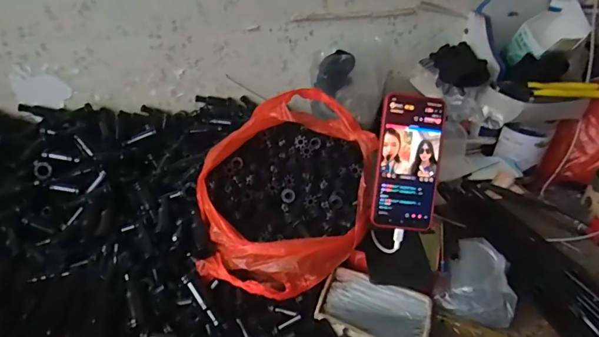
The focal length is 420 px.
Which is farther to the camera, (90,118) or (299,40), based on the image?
(299,40)

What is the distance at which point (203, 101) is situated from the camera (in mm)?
775

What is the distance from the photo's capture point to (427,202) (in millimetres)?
514

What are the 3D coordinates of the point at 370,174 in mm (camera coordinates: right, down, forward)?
(88, 7, 518)

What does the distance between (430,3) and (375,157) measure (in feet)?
1.496

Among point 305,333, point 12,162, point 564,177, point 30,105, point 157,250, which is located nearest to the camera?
point 305,333

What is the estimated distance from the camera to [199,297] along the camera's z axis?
46.4 cm

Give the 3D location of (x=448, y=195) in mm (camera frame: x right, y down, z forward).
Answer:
(254, 46, 713)

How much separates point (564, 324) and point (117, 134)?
69.7 cm

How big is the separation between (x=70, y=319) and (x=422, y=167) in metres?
0.422

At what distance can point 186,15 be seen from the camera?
0.688 meters

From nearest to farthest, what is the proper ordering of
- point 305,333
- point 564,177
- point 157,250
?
point 305,333 → point 157,250 → point 564,177

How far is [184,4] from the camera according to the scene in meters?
0.678

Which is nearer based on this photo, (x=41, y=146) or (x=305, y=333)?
(x=305, y=333)

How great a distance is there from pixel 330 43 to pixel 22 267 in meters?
0.609

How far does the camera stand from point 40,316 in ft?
1.338

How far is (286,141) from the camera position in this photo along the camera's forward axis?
0.601m

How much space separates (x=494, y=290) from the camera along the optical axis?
51.7 centimetres

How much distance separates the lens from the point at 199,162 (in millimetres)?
604

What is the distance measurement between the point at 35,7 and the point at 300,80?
446 mm

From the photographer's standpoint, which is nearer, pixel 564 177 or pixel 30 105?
pixel 30 105

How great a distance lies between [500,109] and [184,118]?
582 mm

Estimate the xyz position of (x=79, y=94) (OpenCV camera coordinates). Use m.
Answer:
(-0.376, -0.126, 0.713)
